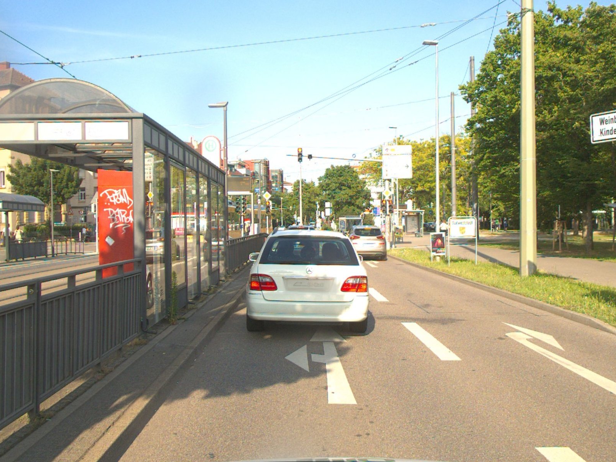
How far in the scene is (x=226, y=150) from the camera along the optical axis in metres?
17.4

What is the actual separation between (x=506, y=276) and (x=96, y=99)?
1339 cm

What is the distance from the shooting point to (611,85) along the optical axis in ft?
58.3

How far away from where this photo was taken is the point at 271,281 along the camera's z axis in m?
8.23

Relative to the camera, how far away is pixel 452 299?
44.9 ft

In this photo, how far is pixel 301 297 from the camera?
8110 mm

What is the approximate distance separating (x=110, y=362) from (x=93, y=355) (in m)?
0.64

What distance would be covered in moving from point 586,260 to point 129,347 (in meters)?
18.8

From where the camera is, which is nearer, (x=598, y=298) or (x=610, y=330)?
(x=610, y=330)

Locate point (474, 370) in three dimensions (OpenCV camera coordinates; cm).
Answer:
(183, 147, 686)

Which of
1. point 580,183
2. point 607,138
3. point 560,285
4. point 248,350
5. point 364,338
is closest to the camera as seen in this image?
point 248,350

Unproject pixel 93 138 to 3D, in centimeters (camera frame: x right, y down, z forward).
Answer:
(-254, -104, 736)

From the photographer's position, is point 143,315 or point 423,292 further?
point 423,292

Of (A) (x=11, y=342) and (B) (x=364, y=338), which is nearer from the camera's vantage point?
(A) (x=11, y=342)

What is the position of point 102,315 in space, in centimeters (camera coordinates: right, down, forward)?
(-190, 75, 576)

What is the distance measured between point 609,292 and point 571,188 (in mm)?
15499

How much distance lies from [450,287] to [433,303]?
3.80m

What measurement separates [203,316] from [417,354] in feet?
11.8

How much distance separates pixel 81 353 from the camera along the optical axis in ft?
17.3

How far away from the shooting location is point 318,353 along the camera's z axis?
772cm

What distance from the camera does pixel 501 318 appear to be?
1074 centimetres

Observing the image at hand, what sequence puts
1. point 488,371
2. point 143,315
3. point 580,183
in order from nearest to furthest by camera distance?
point 488,371
point 143,315
point 580,183

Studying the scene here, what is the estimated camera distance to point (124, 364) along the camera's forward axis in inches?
246
